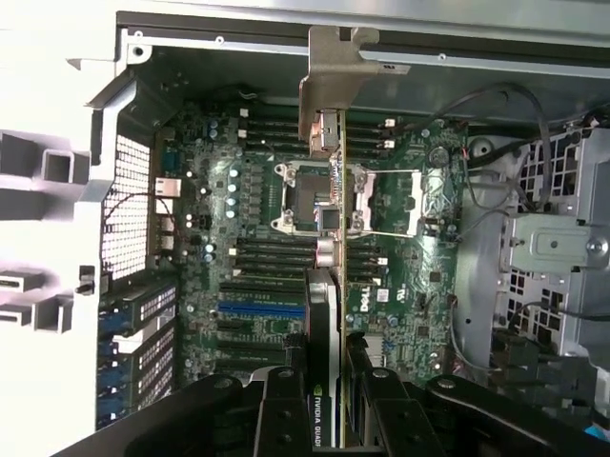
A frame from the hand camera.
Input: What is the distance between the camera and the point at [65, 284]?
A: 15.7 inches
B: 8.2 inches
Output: A
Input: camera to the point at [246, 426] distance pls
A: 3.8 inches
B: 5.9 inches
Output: A
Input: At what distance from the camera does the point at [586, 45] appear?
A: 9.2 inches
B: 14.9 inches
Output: A
